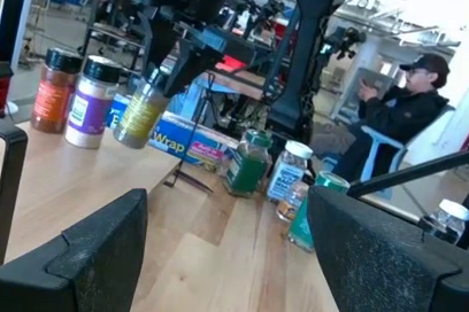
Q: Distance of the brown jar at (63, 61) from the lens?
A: Relative to the camera, the brown jar at (63, 61) sits at a depth of 44.9 cm.
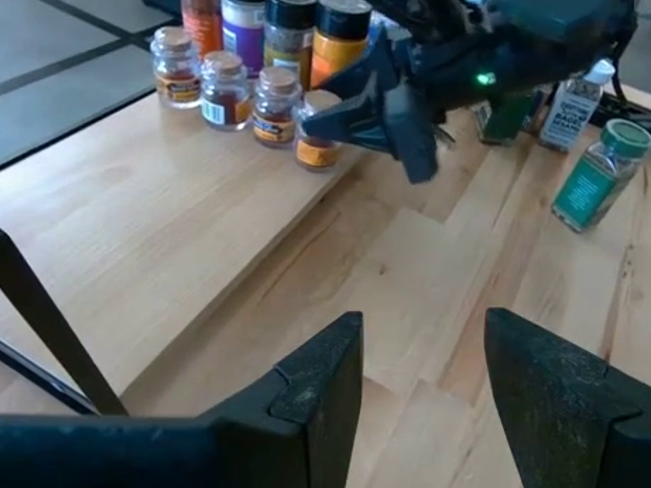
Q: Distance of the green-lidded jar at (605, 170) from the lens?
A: Relative to the camera, the green-lidded jar at (605, 170) sits at a depth of 42.7 cm.
